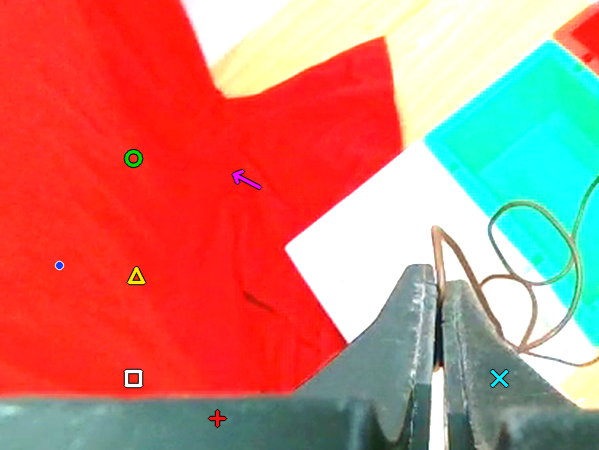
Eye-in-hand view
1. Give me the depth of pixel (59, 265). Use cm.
Roughly 33.3 cm.
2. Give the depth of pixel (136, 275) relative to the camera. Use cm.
Roughly 41.7 cm.
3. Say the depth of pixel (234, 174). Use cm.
Roughly 56.9 cm.
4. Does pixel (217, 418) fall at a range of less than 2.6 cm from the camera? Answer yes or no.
No.
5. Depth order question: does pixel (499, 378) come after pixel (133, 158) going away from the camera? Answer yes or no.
No.
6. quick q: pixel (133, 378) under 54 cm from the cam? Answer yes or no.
Yes.
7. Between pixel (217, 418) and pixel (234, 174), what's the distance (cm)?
Roughly 53.8 cm.
